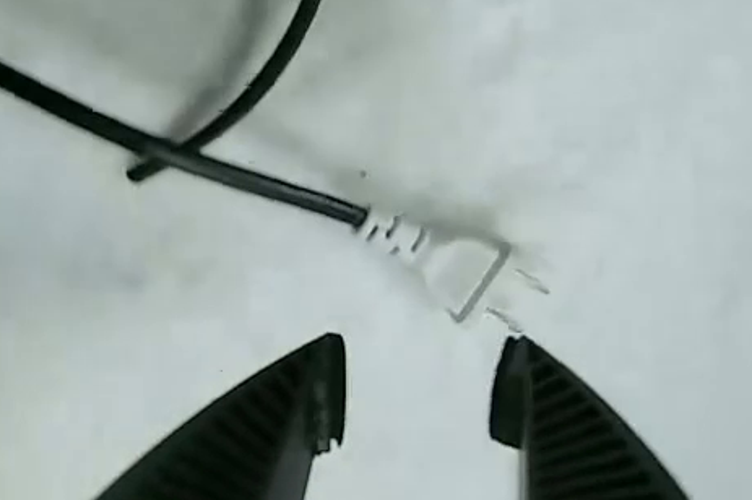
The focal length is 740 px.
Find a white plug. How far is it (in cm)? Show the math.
Location: (470, 271)
Edge pixels: (429, 291), (477, 235)
Apparent size = sqrt((477 - 429)^2 + (291 - 235)^2) = 74 px
Actual size: about 1.9 cm
Distance from the camera = focal length * actual size / apparent size = 740 * 1.9 / 74 = 19.0 cm
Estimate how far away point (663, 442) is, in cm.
21.8
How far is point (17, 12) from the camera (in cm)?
15.3
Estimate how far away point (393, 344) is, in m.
0.19
